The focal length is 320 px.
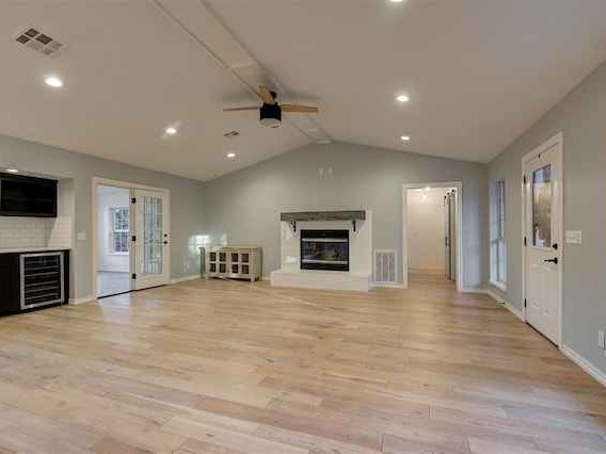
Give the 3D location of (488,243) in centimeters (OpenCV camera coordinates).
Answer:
(341, 30, 574)

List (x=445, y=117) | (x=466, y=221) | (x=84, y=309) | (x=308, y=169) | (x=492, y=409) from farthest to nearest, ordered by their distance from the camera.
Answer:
(x=308, y=169), (x=466, y=221), (x=84, y=309), (x=445, y=117), (x=492, y=409)

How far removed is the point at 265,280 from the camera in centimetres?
740

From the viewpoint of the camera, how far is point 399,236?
6.39 m

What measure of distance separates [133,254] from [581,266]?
22.4 feet

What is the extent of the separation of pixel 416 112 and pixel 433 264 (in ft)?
20.5

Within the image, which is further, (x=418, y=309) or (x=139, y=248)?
(x=139, y=248)

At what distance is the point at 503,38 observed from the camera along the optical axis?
2316mm

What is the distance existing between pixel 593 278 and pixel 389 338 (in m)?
1.84

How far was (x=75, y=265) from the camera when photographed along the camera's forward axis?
5271mm

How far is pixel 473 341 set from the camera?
10.7 feet

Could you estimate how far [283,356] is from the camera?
9.62ft

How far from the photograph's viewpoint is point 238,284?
276 inches

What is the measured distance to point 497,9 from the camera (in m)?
2.04

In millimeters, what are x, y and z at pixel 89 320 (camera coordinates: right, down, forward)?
(-2844, 1242, 4247)

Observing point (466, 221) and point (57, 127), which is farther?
point (466, 221)

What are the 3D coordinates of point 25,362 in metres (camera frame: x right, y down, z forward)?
(-2.50, 1.22, 2.88)

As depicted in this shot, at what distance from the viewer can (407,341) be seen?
3290 millimetres

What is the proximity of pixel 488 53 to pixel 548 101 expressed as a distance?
3.70ft

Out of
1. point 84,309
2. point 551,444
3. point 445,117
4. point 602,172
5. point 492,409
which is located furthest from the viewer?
point 84,309

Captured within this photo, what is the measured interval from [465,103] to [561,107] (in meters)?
0.88

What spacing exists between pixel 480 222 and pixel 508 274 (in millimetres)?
1476

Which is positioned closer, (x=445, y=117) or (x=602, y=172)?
(x=602, y=172)
